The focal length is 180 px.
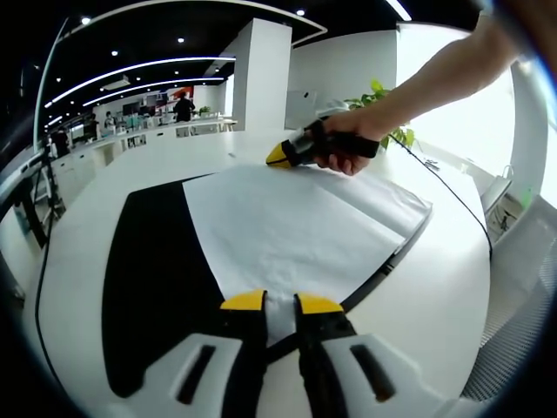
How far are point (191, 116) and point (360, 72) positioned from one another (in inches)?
151.65

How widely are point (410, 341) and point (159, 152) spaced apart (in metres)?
0.75

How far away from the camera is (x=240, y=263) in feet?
0.48

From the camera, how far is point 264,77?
2.31 metres

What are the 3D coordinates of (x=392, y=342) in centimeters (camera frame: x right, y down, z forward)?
(7.7, 9.3, 8.4)

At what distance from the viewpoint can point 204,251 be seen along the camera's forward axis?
0.15m

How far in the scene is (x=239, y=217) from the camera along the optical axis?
0.20m

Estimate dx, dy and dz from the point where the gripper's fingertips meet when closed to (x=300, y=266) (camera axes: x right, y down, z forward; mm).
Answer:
(12, -11, 30)

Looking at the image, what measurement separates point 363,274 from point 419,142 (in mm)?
2510

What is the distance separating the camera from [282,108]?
277.1cm

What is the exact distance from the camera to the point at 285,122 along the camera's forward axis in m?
3.53

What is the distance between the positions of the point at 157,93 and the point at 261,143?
4.88 m

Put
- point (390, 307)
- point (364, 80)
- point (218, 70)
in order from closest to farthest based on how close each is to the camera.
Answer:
point (390, 307)
point (364, 80)
point (218, 70)

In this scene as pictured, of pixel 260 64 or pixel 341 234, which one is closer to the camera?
pixel 341 234

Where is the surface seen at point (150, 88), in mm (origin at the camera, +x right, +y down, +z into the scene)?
(-4671, -4331, 4229)

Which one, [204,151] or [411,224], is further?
[204,151]

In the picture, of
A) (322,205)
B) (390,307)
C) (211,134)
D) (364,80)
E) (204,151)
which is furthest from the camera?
(364,80)

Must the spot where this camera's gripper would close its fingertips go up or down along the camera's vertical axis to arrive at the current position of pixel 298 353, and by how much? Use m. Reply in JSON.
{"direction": "down", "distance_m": 0.029}

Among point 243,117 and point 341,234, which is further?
point 243,117

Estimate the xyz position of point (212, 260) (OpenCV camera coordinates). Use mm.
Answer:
(-59, 44, 146)

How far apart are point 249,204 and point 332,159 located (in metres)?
0.17

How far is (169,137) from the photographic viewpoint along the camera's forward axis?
1.79m

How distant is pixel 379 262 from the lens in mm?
147

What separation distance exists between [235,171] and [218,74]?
714.8 cm

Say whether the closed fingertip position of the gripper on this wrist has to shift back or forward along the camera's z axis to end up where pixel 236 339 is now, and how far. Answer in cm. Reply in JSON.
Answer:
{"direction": "back", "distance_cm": 5.6}

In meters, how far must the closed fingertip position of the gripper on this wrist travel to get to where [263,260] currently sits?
0.04

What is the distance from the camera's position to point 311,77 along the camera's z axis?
9.579ft
